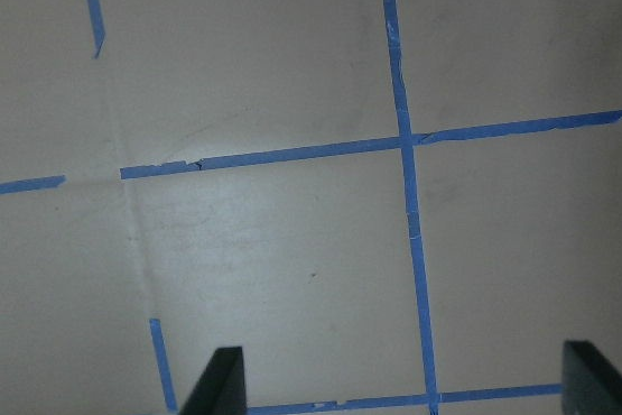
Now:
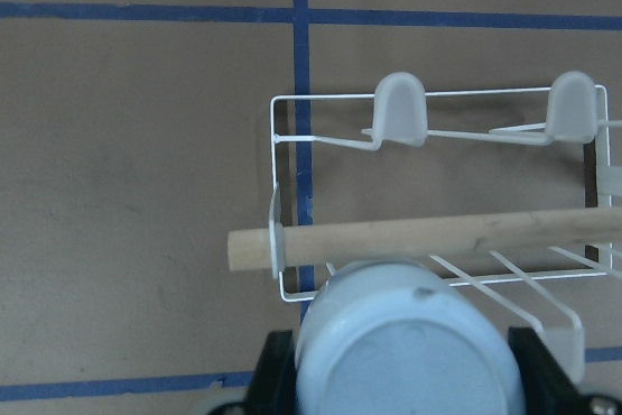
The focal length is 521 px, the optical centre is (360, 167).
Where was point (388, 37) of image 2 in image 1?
out of view
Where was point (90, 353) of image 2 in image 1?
[523, 100]
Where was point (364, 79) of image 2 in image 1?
out of view
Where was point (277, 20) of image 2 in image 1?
out of view
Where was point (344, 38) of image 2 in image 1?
out of view
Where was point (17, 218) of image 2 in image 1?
out of view
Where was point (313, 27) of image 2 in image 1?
out of view
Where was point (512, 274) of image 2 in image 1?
out of view
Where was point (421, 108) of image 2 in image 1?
out of view
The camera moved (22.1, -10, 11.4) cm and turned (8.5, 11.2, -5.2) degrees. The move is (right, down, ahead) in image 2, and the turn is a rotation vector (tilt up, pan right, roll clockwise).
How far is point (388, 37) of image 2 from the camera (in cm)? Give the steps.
Same point in image 1: out of view, so can't triangulate
Depth by eye ~ 34.7 cm
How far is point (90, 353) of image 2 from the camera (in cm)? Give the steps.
Same point in image 1: (523, 100)
Lens distortion: small
Without the rotation = (523, 100) rotated by (-8.5, -11.2, 5.2) degrees = (417, 189)
Parallax in x = 417 - 90 = 327 px
Pixels from centre = 417 - 360 = 57 px
Depth = (focal length * move right - pixels from centre * move ahead) / parallax = (521 * 22.1 - 57 * 11.4) / 327 = (11514.1 - 649.8) / 327 = 10864.3 / 327 = 33.2 cm
